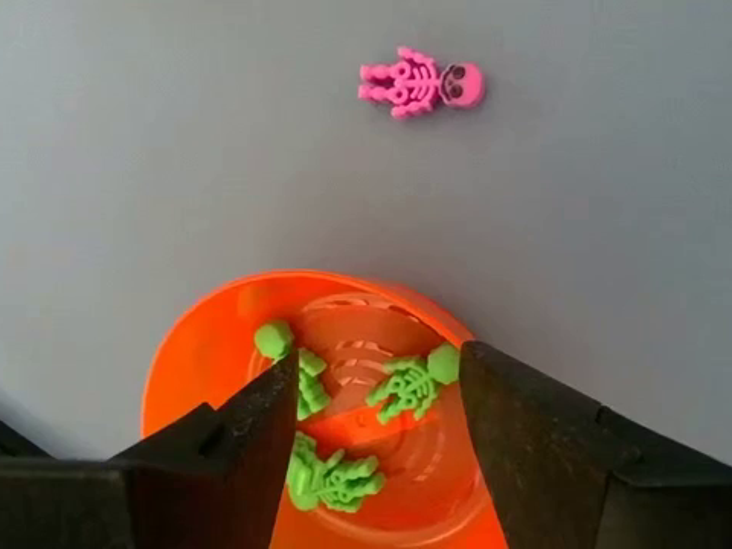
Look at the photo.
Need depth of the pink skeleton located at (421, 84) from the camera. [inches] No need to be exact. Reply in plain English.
The image puts the pink skeleton located at (421, 84) at a depth of 6 inches.

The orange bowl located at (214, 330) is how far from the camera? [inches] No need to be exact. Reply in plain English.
The orange bowl located at (214, 330) lies at roughly 6 inches from the camera.

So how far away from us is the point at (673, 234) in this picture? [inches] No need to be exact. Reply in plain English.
The distance from the camera to the point at (673, 234) is 5 inches.

